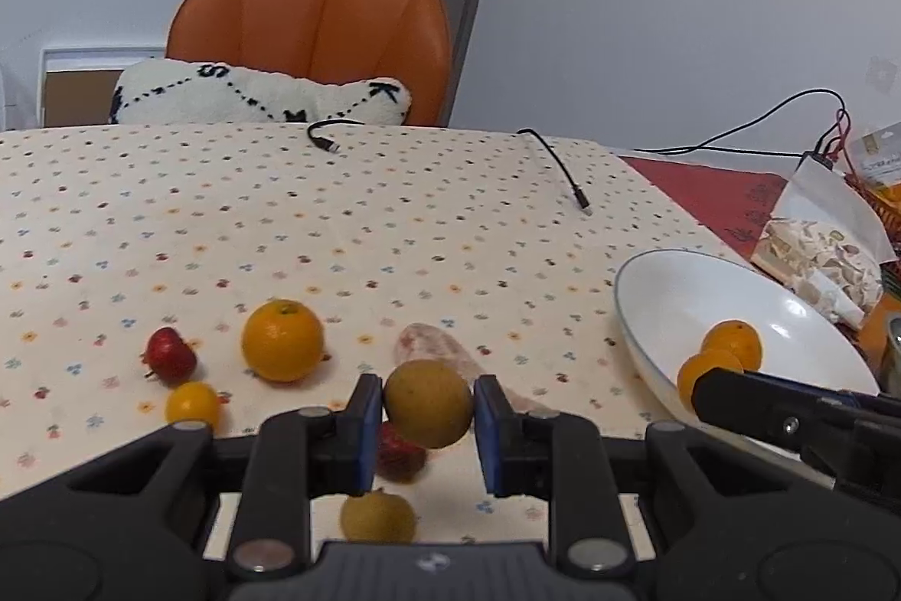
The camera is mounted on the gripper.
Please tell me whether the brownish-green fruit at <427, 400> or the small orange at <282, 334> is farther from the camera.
It's the small orange.

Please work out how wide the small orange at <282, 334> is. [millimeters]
Roughly 38 millimeters.

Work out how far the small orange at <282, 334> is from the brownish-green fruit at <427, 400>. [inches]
Around 4.7 inches.

